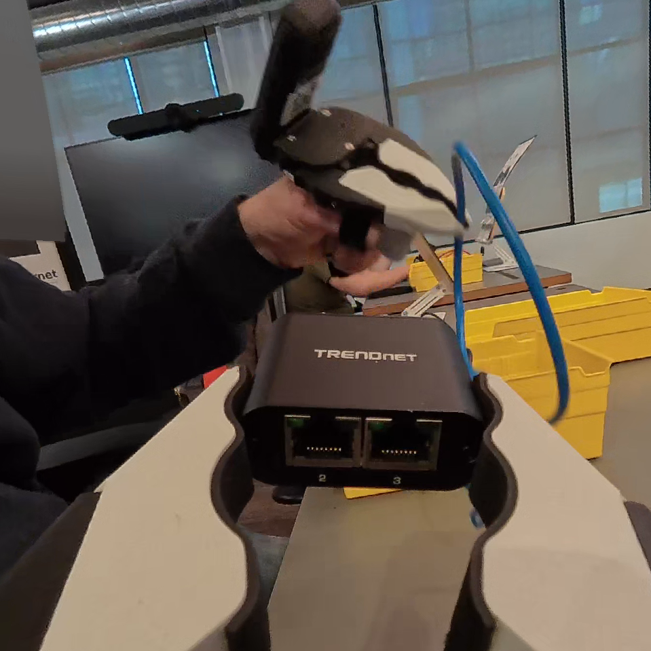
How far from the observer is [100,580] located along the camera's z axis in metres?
0.072

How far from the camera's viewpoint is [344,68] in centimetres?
511.4

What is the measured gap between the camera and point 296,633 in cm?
34.8

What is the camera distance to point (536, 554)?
73mm

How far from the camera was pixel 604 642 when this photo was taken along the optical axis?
0.195 ft

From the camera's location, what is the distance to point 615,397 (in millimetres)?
706

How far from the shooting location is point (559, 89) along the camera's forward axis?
16.807 ft

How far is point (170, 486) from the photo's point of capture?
91 millimetres

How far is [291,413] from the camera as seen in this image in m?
0.112
